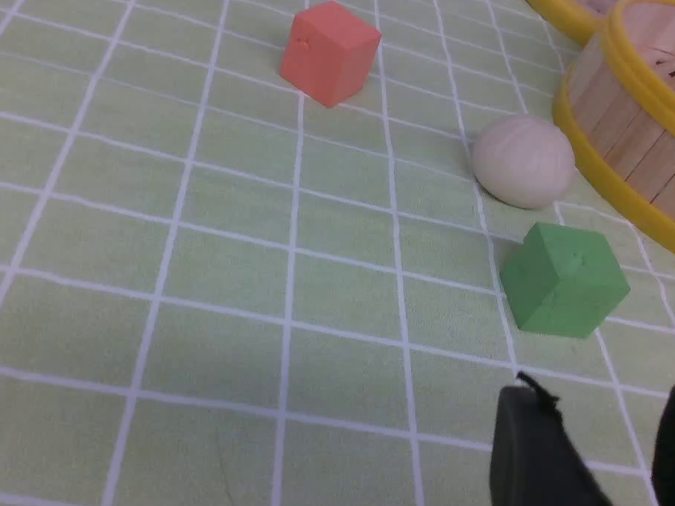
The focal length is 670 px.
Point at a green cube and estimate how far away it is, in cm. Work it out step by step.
Position in the image: (563, 278)
Opposite edges: (499, 270), (629, 292)
Span in pixels = √((629 - 499)² + (292 - 270)²) = 132 px
True span ≈ 5.7 cm
Depth = focal length · true span / span in pixels = 670 · 5.7 / 132 = 28.9 cm
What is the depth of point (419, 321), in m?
0.282
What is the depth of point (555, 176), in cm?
34.7
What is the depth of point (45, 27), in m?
0.333
